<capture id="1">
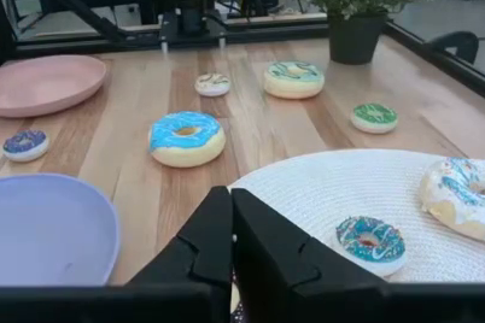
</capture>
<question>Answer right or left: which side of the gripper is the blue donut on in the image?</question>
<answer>left</answer>
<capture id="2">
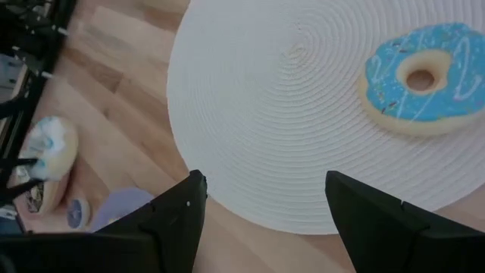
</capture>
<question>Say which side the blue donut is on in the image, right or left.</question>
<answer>right</answer>
